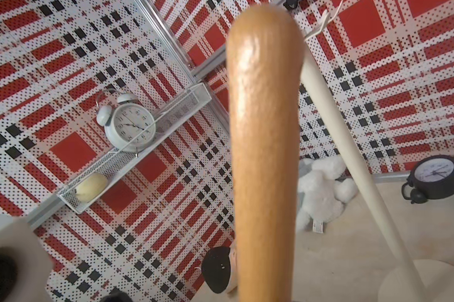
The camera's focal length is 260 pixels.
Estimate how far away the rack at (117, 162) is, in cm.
64.6
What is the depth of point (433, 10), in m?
0.43
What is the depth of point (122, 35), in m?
0.74
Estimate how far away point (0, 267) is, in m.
0.08
